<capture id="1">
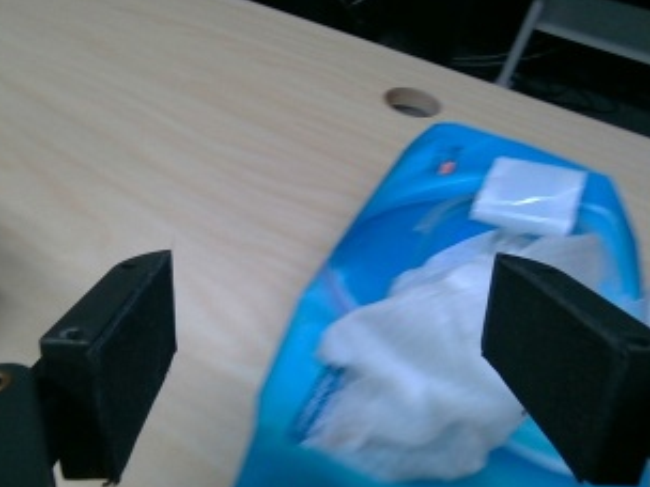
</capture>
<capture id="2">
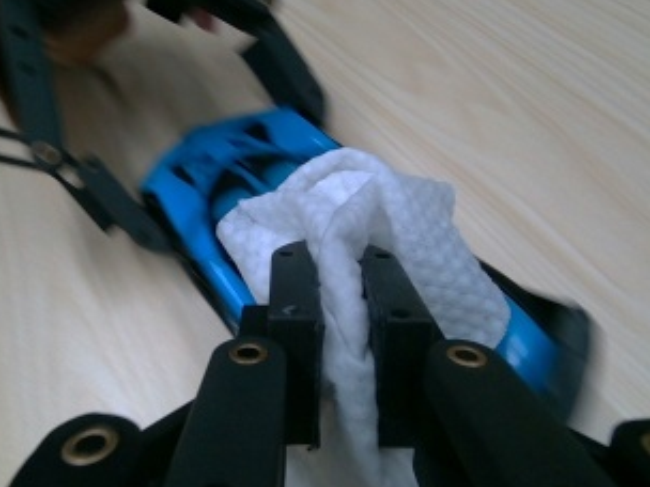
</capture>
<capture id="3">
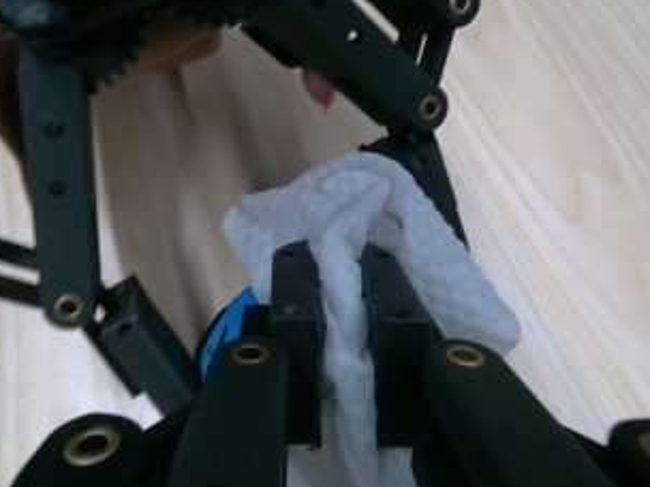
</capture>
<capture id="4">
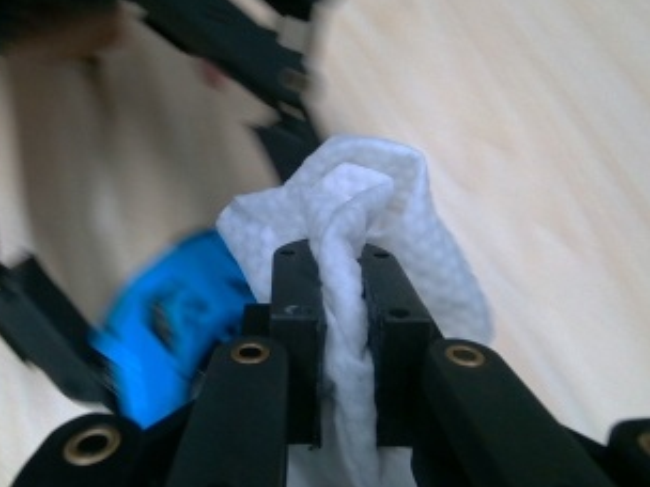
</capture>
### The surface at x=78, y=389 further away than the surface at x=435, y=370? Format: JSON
{"value": true}

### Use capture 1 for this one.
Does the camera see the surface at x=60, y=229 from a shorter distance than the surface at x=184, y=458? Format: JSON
{"value": false}

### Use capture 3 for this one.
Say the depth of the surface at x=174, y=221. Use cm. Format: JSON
{"value_cm": 14.5}

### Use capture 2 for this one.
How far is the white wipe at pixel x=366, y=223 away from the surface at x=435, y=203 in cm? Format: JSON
{"value_cm": 1.7}

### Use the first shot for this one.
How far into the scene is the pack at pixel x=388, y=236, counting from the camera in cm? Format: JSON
{"value_cm": 20.3}

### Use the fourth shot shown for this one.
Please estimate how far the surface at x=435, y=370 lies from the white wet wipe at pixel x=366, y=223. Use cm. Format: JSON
{"value_cm": 3.3}

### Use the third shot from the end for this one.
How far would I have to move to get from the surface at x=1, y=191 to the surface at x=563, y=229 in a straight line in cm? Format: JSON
{"value_cm": 21.5}

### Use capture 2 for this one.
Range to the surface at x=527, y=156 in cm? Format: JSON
{"value_cm": 18.5}

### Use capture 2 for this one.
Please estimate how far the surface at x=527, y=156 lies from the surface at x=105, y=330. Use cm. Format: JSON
{"value_cm": 16.5}

